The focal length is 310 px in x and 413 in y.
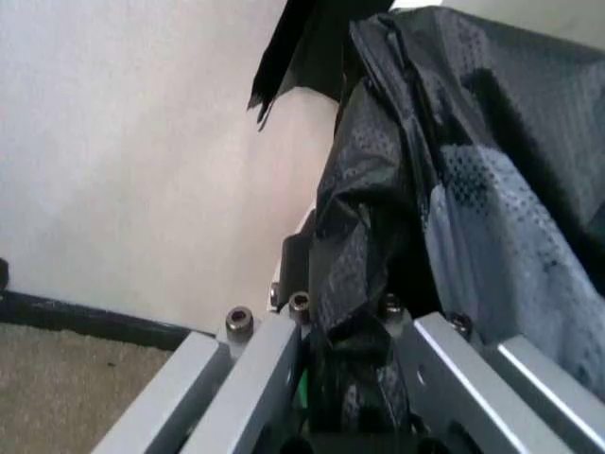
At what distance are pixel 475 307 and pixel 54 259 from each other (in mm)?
490

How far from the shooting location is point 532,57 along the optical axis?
96 millimetres

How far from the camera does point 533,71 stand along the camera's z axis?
0.313 feet

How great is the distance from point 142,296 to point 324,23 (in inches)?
15.10

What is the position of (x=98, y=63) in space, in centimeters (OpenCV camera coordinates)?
(-18.4, -11.3, 27.7)

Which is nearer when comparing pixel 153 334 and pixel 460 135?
pixel 460 135

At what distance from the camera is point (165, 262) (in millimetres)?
421

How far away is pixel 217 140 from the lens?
32.7 cm

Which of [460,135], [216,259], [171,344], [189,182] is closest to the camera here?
[460,135]

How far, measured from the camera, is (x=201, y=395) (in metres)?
0.07

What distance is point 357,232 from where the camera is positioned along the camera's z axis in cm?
9.8

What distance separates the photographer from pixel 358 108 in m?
0.11

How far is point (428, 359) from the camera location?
0.08 m

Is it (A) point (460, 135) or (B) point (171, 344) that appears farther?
(B) point (171, 344)

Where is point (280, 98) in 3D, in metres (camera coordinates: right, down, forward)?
(-0.021, -0.099, 0.308)

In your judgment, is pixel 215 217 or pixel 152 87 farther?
pixel 215 217

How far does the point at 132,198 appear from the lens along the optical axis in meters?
0.36

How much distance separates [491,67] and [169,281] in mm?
438

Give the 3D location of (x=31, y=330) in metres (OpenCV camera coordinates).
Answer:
(-0.402, 0.113, 0.453)

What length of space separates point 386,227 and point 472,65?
0.05 meters

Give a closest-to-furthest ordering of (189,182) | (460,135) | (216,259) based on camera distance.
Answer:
(460,135) < (189,182) < (216,259)

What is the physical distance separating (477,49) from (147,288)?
1.516ft

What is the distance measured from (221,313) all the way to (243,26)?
336 mm
